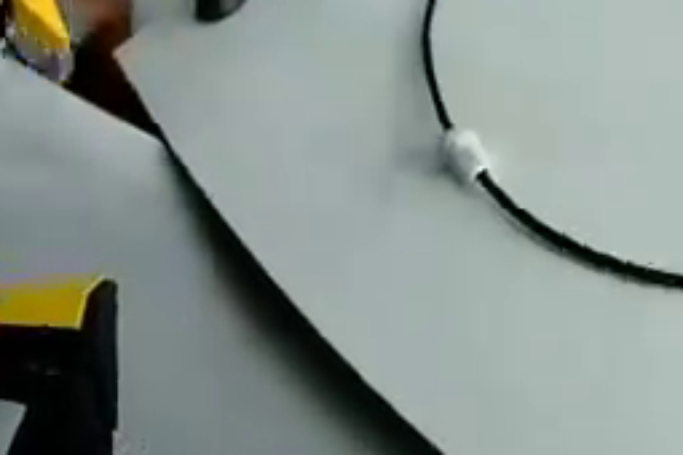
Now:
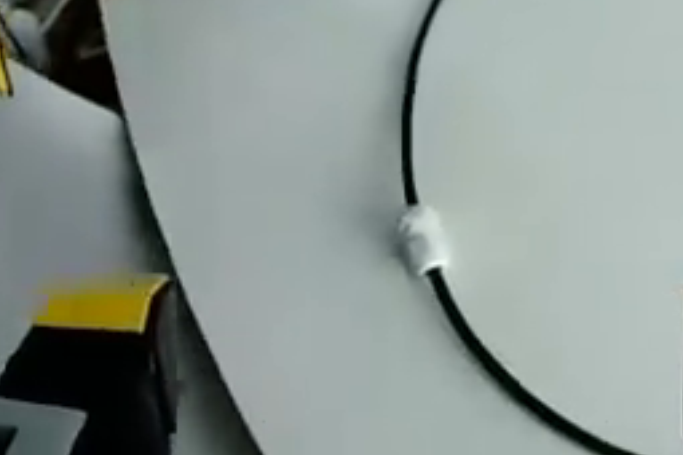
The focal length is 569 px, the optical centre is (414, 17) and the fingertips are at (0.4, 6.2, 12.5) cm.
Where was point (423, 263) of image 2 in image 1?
[471, 170]
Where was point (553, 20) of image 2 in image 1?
out of view
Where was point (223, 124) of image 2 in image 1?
[262, 123]
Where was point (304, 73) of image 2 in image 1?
[328, 70]
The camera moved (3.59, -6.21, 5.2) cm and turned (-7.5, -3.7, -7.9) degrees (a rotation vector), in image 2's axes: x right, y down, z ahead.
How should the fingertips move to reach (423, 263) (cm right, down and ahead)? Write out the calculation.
Match in image 1: (471, 170)
Lens distortion: noticeable, but triangulation still works here
With the camera's turn undone = (471, 170) rotated by (7.5, 3.7, 7.9) degrees = (490, 102)
Shift in y = 102 - 263 = -161 px
Pixels from centre = 102 - 17 = 85 px
Depth = (focal length * move down - pixels from centre * move ahead) / shift = (569 * (-6.21) - 85 * 5.2) / (-161) = (-3533.49 - 442) / (-161) = -3975.49 / (-161) = 24.7 cm
Right of the camera ≈ 0.4 cm
Down from the camera ≈ 11.4 cm
Offset = (right, down, depth) - fingertips = (0.4, 11.4, 24.7) - (0.4, 6.2, 12.5) = (0.0, 5.2, 12.2) cm
If I closed now, would that point be between the fingertips? no
